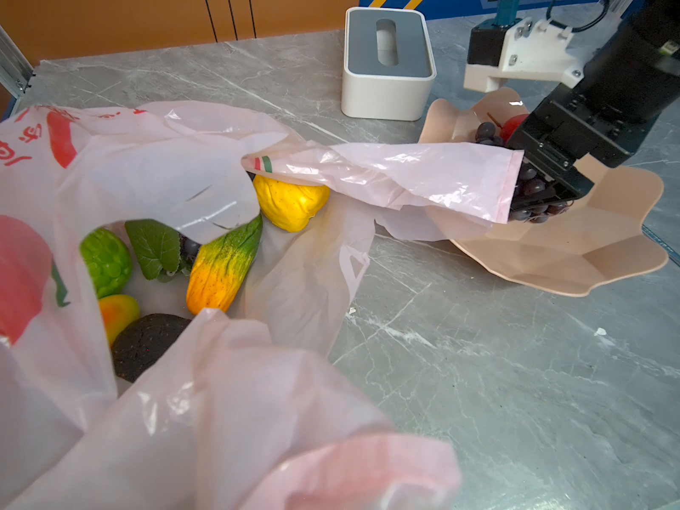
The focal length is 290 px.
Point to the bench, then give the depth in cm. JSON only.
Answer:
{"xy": [544, 375], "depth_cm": 27.9}

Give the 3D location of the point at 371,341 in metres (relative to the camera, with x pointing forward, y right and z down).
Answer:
(0.280, 0.030, 0.078)

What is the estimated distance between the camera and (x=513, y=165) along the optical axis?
21.2 centimetres

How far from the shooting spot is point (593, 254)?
0.309 m

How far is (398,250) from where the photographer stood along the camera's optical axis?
0.326 meters

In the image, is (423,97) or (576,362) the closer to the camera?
(576,362)

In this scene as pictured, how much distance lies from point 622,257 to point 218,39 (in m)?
0.666

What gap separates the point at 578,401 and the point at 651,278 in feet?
0.580

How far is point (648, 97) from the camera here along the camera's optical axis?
198 millimetres

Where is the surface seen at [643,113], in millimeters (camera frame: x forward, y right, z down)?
(204, 206, -91)

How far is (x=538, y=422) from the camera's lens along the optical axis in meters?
0.261

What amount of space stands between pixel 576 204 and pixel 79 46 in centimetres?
78.8

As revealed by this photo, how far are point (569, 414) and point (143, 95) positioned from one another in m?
0.640

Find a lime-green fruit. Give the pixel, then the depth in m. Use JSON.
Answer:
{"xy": [106, 260], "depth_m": 0.253}

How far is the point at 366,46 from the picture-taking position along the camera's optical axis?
40.5 cm

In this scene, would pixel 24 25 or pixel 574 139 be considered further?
pixel 24 25

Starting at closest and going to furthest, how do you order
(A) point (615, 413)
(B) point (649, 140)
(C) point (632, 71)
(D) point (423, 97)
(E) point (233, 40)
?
(C) point (632, 71) < (A) point (615, 413) < (D) point (423, 97) < (B) point (649, 140) < (E) point (233, 40)

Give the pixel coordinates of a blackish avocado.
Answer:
[146,344]

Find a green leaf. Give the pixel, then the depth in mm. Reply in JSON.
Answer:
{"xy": [155, 247], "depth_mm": 249}

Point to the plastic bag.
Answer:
(190,145)

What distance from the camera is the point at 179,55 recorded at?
471 millimetres

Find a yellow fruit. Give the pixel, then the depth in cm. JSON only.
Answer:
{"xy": [290, 203], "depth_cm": 27.4}

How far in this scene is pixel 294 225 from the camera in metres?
0.295
